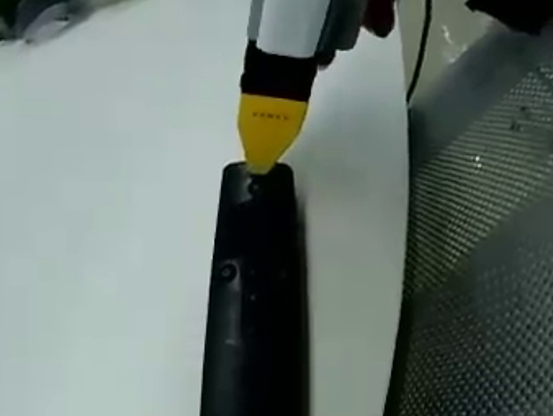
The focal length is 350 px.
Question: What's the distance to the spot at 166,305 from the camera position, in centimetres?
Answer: About 14.7 cm.

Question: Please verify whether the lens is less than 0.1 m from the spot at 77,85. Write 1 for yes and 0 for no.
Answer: 0

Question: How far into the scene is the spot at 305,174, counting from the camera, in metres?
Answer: 0.197 m.

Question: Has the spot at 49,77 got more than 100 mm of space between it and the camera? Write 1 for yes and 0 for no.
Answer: 1

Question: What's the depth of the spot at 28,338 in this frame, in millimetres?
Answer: It's about 130 mm away.

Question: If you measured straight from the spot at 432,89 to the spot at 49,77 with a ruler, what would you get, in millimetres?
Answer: Best guess: 358 mm.

